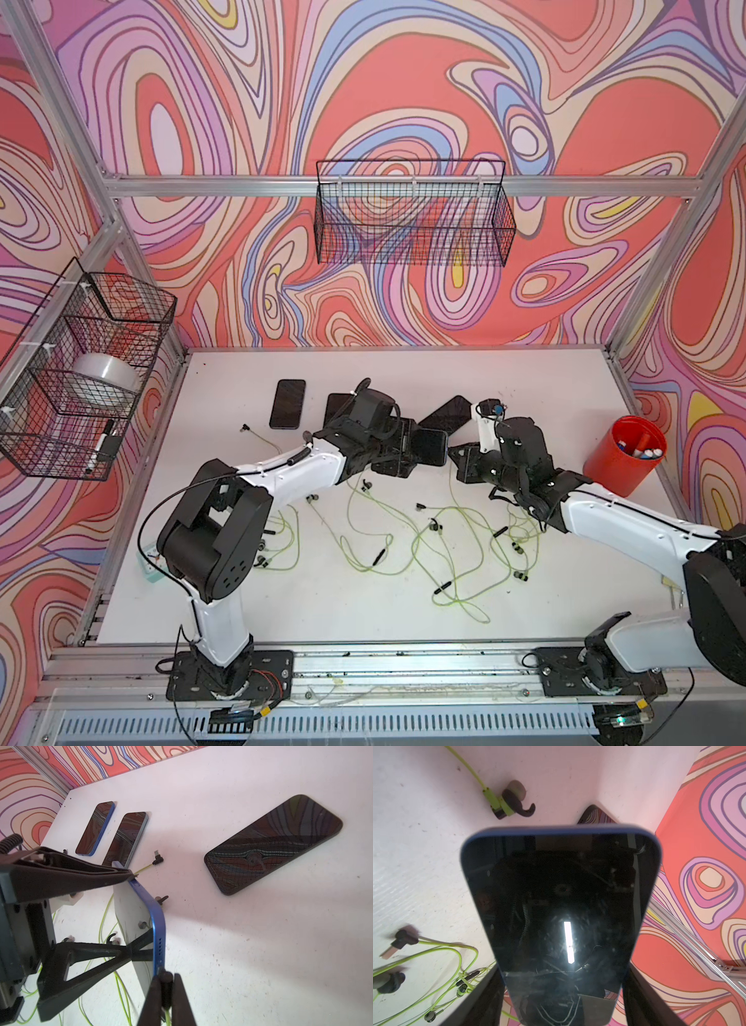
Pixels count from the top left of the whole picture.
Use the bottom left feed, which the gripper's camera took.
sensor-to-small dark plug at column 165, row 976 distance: 0.088 m
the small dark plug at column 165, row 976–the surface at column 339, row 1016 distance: 0.170 m
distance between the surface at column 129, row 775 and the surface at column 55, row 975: 0.492 m
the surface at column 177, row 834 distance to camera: 0.314 m
